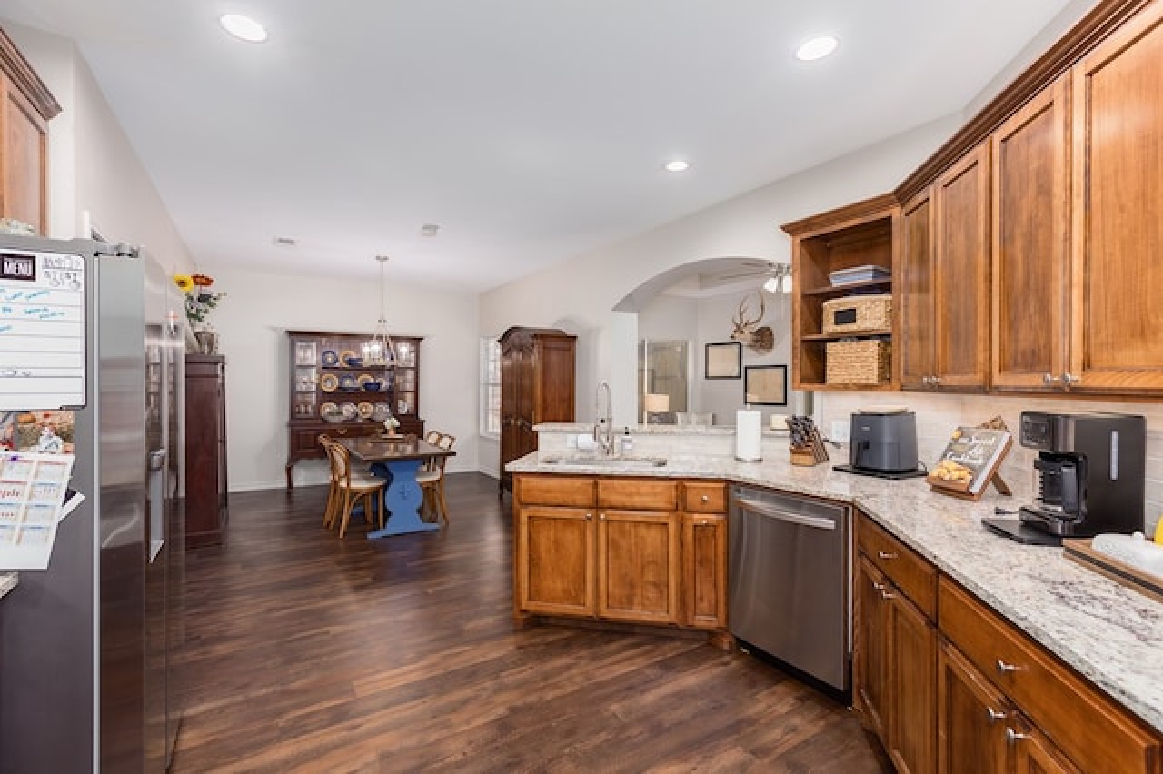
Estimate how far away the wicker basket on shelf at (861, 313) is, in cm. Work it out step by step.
Endpoints: (822, 315), (892, 313)
True size ≈ 37.8 cm
Size in the image = sqrt((892 - 822)^2 + (315 - 313)^2) = 70 px
Focal length ≈ 540 px
Distance = focal length * true size / size in the image = 540 * 37.8 / 70 = 291.6 cm
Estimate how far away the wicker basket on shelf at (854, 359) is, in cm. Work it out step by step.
Endpoints: (825, 362), (891, 362)
True size ≈ 35.8 cm
Size in the image = 891 - 825 = 66 px
Distance = focal length * true size / size in the image = 540 * 35.8 / 66 = 292.9 cm
